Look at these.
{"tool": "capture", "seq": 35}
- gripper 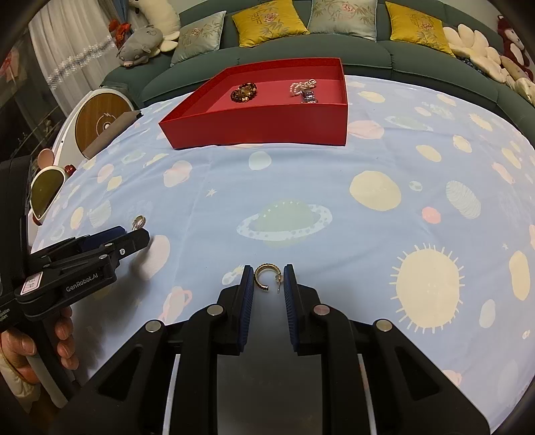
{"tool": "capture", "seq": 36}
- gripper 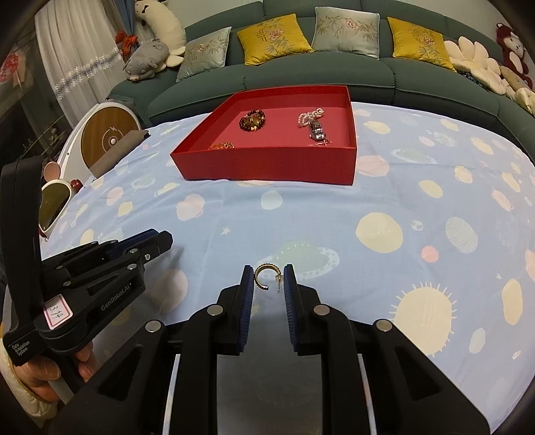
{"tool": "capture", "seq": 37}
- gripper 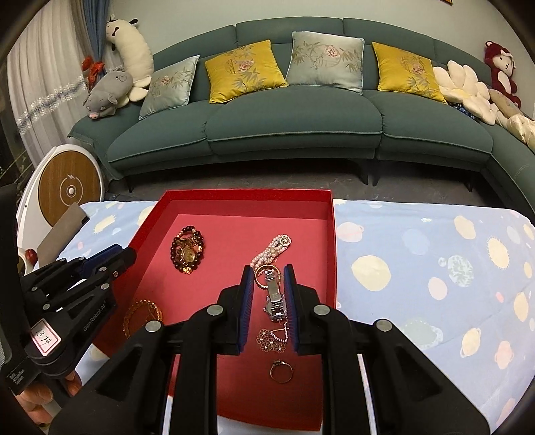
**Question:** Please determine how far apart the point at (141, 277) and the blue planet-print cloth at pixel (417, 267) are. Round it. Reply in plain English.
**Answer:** Measured in 3D, the distance from the point at (141, 277) to the blue planet-print cloth at pixel (417, 267) is 14 inches.

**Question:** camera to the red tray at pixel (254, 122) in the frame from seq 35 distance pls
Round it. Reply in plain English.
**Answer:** The red tray at pixel (254, 122) in the frame from seq 35 sits 8 inches from the camera.

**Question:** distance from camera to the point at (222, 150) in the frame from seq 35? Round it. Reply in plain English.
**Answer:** From the lens, the point at (222, 150) in the frame from seq 35 is about 9 inches away.

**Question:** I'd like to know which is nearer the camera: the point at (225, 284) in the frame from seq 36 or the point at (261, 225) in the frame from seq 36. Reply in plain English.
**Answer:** Of the two, the point at (225, 284) in the frame from seq 36 and the point at (261, 225) in the frame from seq 36, the one nearest the camera is the point at (225, 284) in the frame from seq 36.

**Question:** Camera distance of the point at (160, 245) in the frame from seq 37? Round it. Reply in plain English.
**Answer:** The z-distance from the camera to the point at (160, 245) in the frame from seq 37 is 11 inches.

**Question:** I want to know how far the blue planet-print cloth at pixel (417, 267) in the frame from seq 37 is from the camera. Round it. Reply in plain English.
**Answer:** Relative to the camera, the blue planet-print cloth at pixel (417, 267) in the frame from seq 37 sits at a depth of 8 inches.

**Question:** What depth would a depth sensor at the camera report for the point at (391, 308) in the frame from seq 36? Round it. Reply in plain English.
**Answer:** The photo places the point at (391, 308) in the frame from seq 36 at a depth of 5 inches.

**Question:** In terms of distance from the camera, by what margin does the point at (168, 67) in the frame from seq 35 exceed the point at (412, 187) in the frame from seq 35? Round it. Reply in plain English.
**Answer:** From the viewpoint, the point at (168, 67) in the frame from seq 35 is farther than the point at (412, 187) in the frame from seq 35 by approximately 36 inches.

